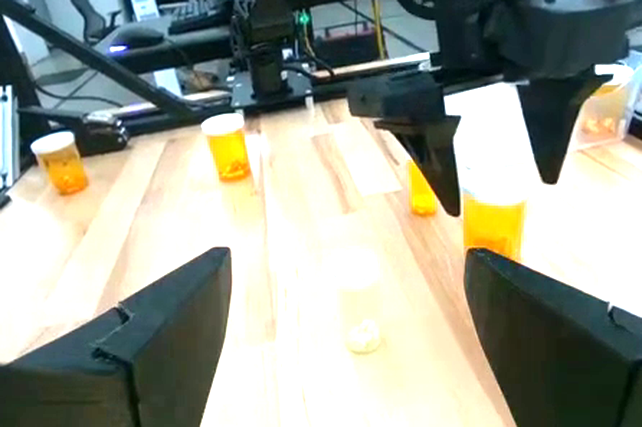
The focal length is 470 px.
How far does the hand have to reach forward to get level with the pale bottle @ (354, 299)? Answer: 139 mm
